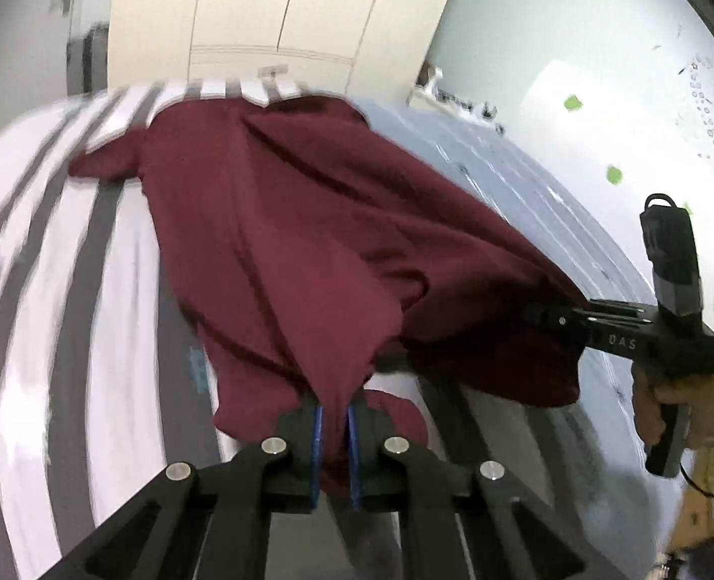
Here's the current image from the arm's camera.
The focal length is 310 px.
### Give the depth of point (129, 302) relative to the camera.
8.6 inches.

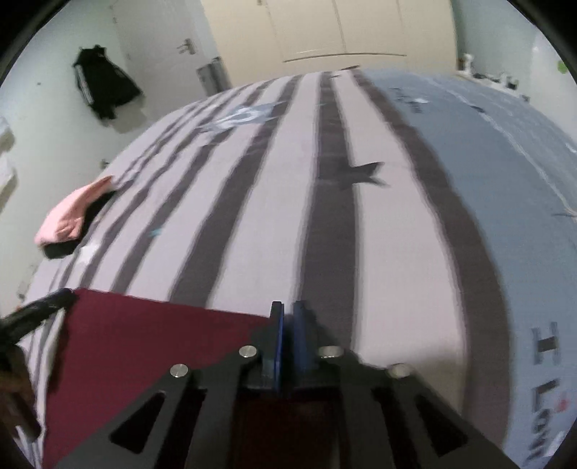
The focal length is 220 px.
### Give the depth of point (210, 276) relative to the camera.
6.3 inches.

